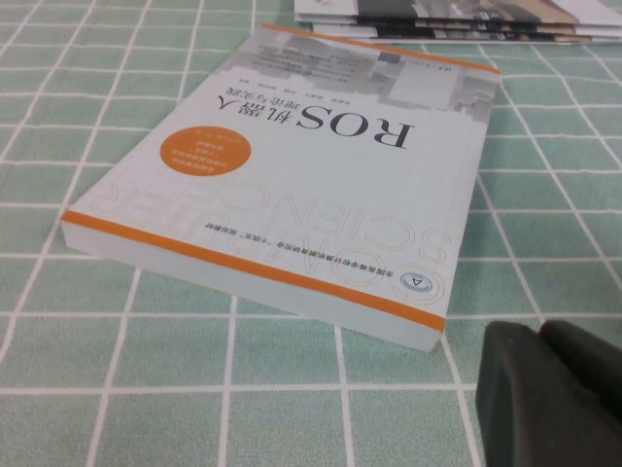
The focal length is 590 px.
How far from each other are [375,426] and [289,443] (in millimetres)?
36

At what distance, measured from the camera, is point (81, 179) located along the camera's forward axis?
0.357 m

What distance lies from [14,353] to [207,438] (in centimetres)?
9.7

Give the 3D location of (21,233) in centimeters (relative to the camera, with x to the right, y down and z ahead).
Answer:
(-15.6, -0.3, 31.9)

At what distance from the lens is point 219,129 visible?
37.0 centimetres

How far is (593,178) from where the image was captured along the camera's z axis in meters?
0.378

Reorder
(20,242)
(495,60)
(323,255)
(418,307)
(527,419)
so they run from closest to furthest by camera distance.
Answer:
1. (527,419)
2. (418,307)
3. (323,255)
4. (20,242)
5. (495,60)

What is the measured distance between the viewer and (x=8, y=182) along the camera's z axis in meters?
0.352

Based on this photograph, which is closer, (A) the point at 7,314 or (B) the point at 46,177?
(A) the point at 7,314

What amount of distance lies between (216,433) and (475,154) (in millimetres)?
227

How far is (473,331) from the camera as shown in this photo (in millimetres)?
279

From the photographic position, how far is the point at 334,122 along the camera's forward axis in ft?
1.254

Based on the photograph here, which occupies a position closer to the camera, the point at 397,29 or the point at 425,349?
the point at 425,349

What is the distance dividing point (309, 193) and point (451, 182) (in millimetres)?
83

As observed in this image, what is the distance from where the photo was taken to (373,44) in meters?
0.476

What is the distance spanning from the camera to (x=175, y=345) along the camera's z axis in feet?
0.875

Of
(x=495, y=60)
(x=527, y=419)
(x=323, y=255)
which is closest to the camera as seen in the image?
(x=527, y=419)

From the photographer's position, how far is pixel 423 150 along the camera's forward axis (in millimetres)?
363

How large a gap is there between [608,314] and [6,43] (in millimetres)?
488

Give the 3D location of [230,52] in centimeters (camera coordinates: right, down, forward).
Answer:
(-6.8, -15.6, 49.4)

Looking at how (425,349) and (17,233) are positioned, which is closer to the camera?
(425,349)

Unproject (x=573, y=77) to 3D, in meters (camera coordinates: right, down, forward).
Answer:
(0.211, -0.131, 0.483)

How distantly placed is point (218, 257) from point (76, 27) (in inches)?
13.54
